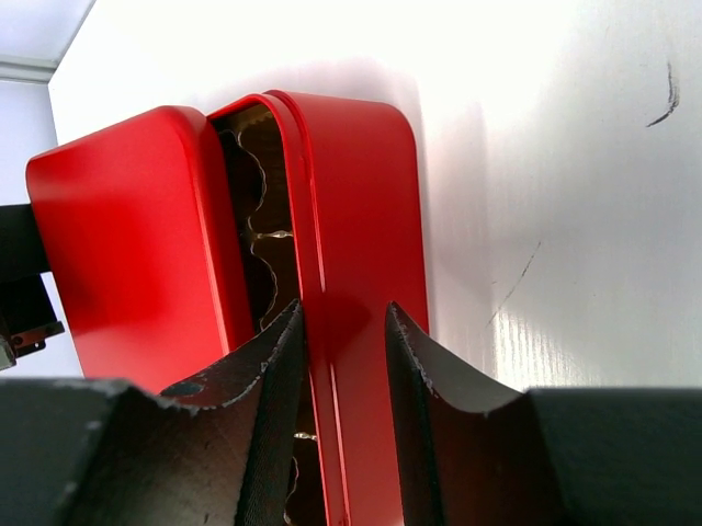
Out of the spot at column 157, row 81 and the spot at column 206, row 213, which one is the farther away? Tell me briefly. Probably the spot at column 157, row 81.
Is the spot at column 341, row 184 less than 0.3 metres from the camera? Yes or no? Yes.
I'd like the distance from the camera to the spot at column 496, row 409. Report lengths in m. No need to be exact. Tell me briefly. Its depth is about 0.04 metres.
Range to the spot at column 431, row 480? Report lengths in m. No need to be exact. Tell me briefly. 0.06 metres or so.
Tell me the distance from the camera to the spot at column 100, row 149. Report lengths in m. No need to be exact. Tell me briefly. Looks like 0.18 metres.
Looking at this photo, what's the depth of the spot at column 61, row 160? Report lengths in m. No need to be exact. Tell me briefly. Estimated at 0.21 metres.
